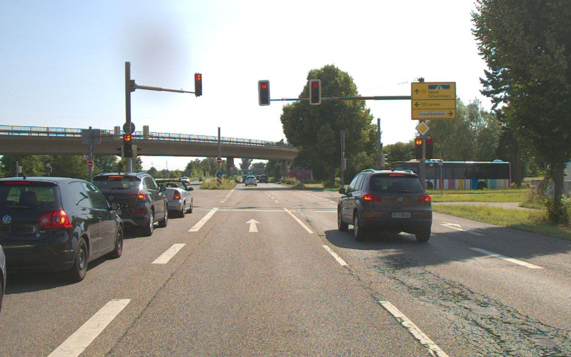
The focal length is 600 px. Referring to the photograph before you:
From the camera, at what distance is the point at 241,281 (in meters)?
8.60

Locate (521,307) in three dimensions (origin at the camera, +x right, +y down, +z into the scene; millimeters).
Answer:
(2728, 1426, 7042)

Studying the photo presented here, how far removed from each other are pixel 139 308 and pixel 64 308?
0.87 meters

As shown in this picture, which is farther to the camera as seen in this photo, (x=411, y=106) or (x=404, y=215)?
(x=411, y=106)

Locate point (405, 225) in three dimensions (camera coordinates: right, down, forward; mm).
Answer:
(2715, 1014, 13707)

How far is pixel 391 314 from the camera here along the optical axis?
674 cm

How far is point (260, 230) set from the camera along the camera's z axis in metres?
16.8

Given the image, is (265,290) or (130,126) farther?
(130,126)

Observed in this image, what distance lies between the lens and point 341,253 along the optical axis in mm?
11918

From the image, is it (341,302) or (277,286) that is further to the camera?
(277,286)

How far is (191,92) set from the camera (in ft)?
106

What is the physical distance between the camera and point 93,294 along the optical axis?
7.64m

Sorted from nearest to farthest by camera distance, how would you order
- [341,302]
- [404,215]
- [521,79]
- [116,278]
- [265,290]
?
1. [341,302]
2. [265,290]
3. [116,278]
4. [404,215]
5. [521,79]

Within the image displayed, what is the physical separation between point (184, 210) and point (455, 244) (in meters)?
11.0

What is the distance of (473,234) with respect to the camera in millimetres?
16636

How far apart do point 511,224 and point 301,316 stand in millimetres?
14884

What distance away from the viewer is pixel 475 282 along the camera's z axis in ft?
28.8

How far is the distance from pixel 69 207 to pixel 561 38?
676 inches

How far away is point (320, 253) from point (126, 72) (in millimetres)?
20042

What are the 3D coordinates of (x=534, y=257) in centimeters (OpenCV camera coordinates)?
(487, 147, 1192)

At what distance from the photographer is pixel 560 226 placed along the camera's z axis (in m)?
19.9

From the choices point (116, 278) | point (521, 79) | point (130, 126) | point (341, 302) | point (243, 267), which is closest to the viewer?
point (341, 302)

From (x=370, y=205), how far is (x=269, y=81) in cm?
2079
